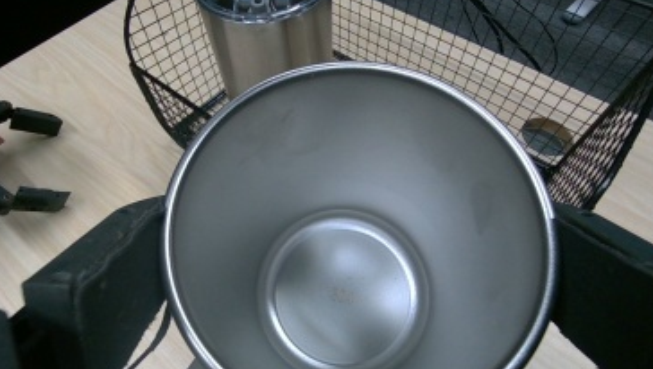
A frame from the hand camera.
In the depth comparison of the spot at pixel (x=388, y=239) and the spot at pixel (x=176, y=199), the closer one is the spot at pixel (x=176, y=199).
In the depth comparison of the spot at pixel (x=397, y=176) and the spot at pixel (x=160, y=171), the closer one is the spot at pixel (x=397, y=176).
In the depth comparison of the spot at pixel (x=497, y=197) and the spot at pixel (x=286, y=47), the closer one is the spot at pixel (x=497, y=197).
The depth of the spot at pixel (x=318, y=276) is 11.6 centimeters.
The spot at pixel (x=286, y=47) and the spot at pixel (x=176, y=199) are 17.7 centimeters apart.
